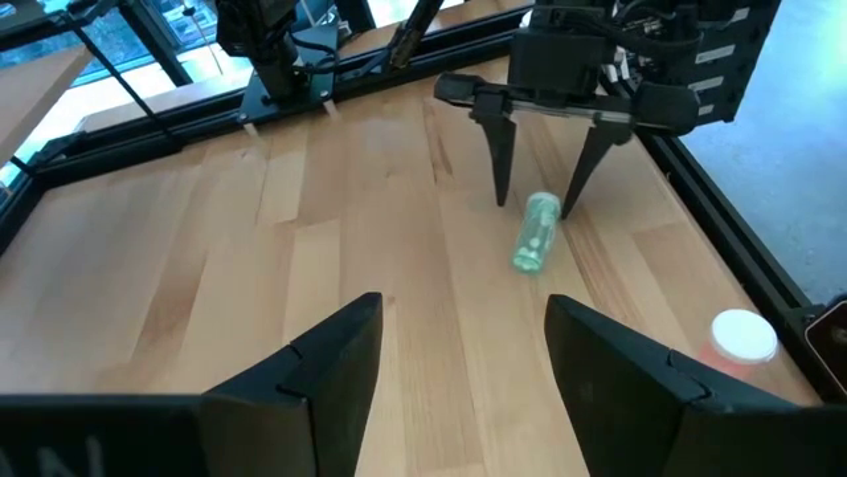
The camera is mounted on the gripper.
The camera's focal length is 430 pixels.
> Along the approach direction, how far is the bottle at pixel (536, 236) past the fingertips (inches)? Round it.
8 in
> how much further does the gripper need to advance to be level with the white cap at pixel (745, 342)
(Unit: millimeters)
78 mm
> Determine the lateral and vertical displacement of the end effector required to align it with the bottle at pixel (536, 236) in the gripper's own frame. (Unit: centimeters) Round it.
right: 7 cm, down: 5 cm
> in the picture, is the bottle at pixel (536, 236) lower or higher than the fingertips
higher
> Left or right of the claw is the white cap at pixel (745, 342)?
right
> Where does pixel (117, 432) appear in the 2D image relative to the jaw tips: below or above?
below
